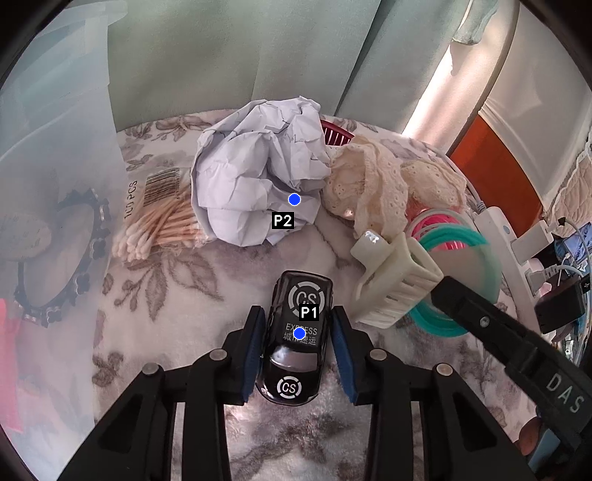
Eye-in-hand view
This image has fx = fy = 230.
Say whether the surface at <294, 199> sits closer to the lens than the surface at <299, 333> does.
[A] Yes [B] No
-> [B] No
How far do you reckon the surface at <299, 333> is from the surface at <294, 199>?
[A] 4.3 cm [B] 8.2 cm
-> [B] 8.2 cm
